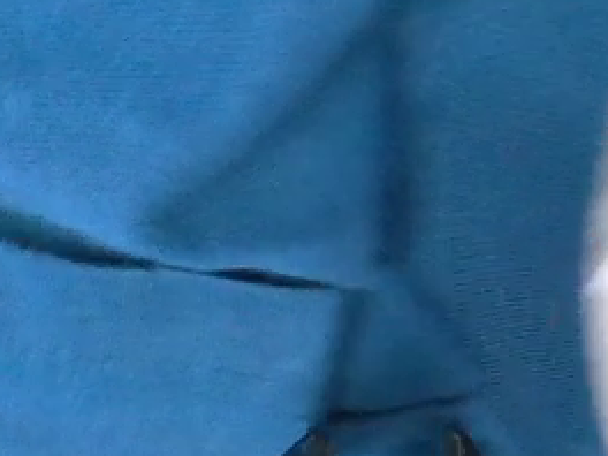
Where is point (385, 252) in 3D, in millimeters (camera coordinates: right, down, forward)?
(12, 4, 136)

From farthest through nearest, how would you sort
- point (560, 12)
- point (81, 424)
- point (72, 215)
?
point (81, 424)
point (72, 215)
point (560, 12)

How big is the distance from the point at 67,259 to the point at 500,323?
0.222 ft

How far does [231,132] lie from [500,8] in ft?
0.128

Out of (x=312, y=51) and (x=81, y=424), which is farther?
(x=81, y=424)

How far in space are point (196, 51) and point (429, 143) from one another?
0.033 m

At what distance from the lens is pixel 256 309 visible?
0.472ft

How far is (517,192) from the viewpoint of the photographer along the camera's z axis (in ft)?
0.427

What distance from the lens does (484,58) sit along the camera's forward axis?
12.0 centimetres

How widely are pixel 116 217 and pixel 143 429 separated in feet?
0.138

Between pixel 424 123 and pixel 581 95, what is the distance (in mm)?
22

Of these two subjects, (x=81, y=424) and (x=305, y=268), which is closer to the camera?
(x=305, y=268)

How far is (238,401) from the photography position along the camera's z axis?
0.499ft

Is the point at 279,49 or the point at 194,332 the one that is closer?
the point at 279,49

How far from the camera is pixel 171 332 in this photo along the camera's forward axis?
0.148 m

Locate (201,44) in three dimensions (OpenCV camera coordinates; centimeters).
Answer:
(-1.3, -2.3, 12.1)

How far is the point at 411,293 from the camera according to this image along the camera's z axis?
0.139 metres

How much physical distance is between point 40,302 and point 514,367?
0.250ft

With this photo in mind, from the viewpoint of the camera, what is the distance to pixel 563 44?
0.389ft

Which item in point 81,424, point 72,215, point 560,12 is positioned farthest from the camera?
point 81,424

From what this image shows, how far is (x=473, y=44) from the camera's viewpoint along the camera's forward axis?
0.120 meters

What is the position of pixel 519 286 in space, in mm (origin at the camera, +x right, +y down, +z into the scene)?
(33, 9, 138)

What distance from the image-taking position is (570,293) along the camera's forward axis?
0.138m
